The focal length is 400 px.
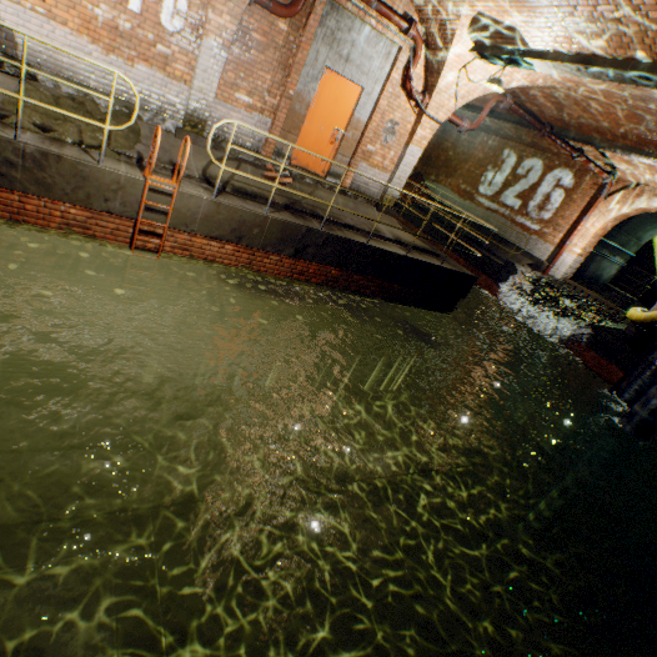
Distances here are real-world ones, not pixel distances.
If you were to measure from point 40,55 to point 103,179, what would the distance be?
2.76m

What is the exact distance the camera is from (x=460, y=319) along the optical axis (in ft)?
56.0

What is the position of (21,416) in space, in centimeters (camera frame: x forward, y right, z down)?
(711, -553, 158)

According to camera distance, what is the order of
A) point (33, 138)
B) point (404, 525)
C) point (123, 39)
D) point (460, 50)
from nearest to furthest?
point (33, 138) → point (123, 39) → point (460, 50) → point (404, 525)

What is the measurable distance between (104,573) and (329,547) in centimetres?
420

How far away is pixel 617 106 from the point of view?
903 cm

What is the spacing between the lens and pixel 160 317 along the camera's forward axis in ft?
25.5

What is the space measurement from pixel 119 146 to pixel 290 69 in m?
3.91

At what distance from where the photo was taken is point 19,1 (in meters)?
6.02

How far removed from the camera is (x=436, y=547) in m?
9.69

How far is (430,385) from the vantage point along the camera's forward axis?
52.2ft

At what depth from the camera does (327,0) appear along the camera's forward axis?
25.2 feet

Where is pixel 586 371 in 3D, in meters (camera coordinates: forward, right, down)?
(13.01, 8.23, 1.37)

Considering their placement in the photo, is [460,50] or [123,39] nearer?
[123,39]

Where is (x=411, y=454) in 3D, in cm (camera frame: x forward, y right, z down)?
(1175, 240, 364)

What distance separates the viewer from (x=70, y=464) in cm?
712

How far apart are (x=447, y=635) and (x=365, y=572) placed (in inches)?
71.4

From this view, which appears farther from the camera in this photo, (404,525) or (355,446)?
(355,446)

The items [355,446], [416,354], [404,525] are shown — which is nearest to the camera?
[404,525]

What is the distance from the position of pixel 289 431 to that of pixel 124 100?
7.84m

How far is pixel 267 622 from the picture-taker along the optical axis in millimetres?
6797

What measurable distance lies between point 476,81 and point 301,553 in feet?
36.3

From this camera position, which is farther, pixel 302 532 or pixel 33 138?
pixel 302 532
